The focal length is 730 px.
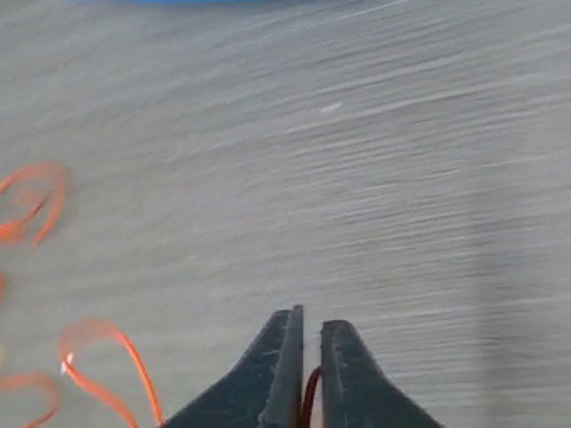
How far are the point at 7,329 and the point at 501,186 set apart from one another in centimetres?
25.1

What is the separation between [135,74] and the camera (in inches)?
14.17

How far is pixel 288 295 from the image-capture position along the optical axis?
302mm

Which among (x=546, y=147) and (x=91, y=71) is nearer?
(x=546, y=147)

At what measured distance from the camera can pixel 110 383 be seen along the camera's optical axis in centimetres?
33.5

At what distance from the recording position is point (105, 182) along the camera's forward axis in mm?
357

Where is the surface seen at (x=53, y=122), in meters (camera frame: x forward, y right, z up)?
(0.380, -0.118, 0.046)

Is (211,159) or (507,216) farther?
(211,159)

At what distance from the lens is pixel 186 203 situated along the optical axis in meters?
0.333

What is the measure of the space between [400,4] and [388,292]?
4.66 inches

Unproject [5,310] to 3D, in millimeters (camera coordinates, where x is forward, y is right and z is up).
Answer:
(373, -141, -49)

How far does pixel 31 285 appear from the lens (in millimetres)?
367

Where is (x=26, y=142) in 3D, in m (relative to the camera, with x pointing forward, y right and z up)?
(0.386, -0.134, 0.037)

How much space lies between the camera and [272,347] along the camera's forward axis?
120 millimetres

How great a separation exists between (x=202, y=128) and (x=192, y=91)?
0.019 metres

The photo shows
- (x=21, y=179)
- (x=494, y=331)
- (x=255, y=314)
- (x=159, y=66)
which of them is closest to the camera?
(x=494, y=331)

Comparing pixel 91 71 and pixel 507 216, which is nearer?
pixel 507 216

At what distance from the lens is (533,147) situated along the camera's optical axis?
267 millimetres

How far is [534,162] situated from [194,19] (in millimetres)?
174

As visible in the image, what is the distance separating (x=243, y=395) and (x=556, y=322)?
186 millimetres

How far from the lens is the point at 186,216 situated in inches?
13.08

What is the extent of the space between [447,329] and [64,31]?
0.823 feet

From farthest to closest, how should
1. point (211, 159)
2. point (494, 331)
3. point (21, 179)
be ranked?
point (21, 179)
point (211, 159)
point (494, 331)
